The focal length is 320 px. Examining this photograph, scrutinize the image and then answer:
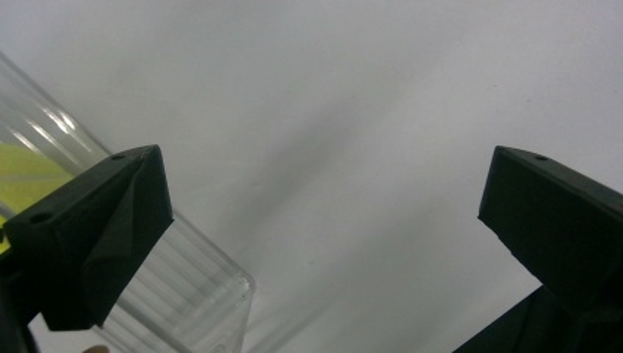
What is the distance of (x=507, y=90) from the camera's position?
0.555 ft

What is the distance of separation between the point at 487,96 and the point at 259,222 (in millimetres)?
142

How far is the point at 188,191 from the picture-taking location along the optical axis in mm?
176

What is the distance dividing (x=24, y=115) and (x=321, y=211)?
0.163 metres

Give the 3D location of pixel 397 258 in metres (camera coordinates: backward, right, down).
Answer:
(-0.190, 0.051, 0.048)

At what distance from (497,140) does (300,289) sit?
0.141 m

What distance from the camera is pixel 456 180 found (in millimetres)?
180

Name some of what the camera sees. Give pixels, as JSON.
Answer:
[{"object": "clear box", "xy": [213, 293]}]

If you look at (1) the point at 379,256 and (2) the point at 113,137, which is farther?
(1) the point at 379,256

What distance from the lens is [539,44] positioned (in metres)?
0.164

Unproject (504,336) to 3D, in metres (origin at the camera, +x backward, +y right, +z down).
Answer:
(-0.205, 0.125, 0.103)

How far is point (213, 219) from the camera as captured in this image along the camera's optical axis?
0.180 m

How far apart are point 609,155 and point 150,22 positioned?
10.09 inches

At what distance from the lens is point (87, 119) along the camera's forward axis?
0.165 m

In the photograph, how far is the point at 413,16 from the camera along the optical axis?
6.25 inches

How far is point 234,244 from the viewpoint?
184 mm

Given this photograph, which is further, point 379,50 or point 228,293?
point 228,293
